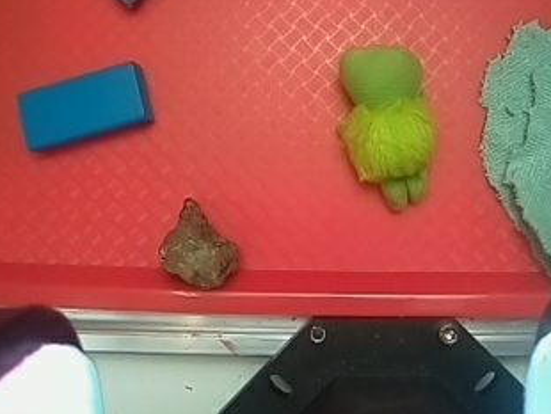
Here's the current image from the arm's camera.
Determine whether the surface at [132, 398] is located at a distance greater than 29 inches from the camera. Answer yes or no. no
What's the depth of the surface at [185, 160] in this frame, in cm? approx. 30.8 centimetres
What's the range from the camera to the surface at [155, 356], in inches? approx. 12.2 inches
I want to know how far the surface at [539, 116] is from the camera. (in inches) approx. 11.2 inches
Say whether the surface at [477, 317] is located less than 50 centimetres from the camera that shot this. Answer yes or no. yes
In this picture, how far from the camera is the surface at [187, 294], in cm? approx. 28.9 centimetres
